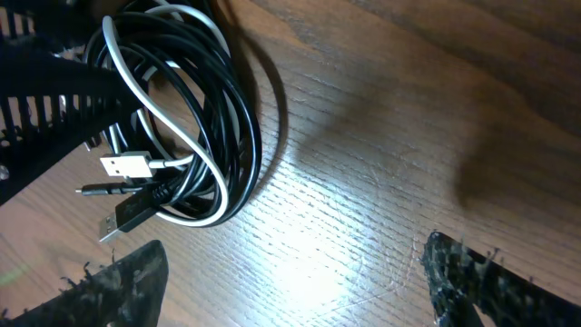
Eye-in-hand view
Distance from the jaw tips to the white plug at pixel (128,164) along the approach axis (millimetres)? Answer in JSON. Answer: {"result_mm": 64}
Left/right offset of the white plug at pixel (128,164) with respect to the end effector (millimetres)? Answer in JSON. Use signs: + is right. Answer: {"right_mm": -82}
